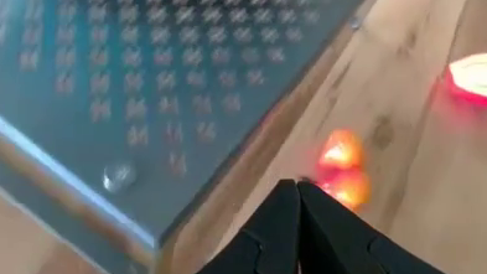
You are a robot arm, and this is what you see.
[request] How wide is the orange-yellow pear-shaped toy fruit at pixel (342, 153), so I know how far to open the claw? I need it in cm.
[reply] 2.8 centimeters.
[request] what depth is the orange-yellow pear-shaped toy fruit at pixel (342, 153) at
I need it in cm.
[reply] 28.6 centimeters.
